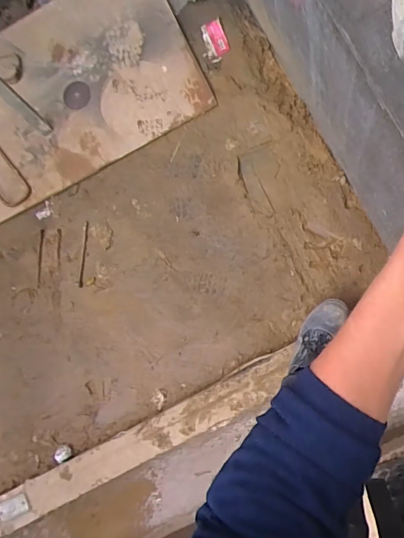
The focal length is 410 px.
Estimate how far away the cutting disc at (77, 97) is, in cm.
142.2
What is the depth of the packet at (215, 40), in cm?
136.1
